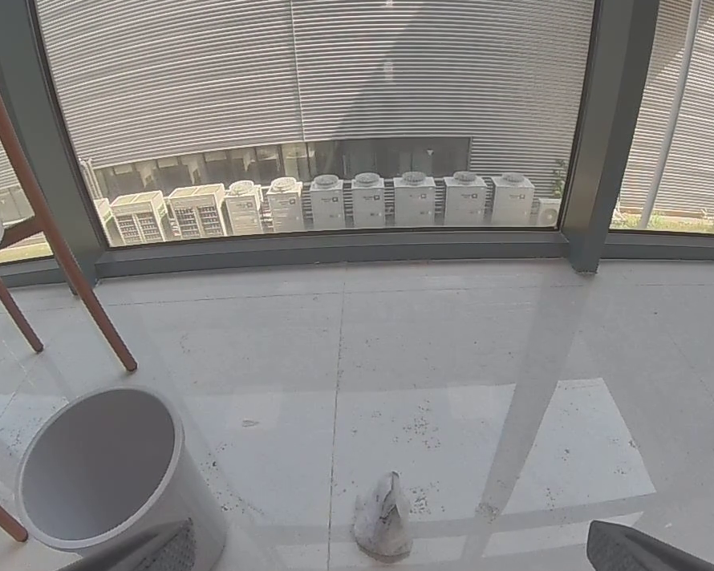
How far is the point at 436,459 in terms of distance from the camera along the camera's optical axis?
652 millimetres

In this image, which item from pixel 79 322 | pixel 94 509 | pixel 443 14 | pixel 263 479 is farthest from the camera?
pixel 79 322

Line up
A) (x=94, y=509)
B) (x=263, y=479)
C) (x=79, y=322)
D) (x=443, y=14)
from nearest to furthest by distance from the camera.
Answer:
1. (x=94, y=509)
2. (x=263, y=479)
3. (x=443, y=14)
4. (x=79, y=322)

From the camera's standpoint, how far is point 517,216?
116.6 centimetres

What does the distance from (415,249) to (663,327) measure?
68.0 centimetres

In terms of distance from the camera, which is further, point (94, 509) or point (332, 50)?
point (332, 50)

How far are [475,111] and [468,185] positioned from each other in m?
0.203

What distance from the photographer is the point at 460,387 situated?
77.7cm

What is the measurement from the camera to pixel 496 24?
0.889 meters

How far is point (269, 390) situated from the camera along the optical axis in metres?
0.806

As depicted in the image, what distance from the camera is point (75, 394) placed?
818 mm

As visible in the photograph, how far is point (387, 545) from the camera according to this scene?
51.6cm

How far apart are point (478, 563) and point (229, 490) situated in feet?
1.355

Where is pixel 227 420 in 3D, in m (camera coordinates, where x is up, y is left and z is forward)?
(-0.252, 0.249, 0.749)

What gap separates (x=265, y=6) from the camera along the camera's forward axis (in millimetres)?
885

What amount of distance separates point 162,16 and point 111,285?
75.5 centimetres

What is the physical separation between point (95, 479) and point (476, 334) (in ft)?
2.543

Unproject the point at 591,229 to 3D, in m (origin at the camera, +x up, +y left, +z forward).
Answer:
(0.157, -0.614, 0.996)

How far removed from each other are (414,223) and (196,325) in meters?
0.651

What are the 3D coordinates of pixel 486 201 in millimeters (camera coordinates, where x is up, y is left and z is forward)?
(243, -364, 1143)

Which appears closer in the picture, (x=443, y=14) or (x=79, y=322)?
(x=443, y=14)

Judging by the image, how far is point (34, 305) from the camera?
1120 mm
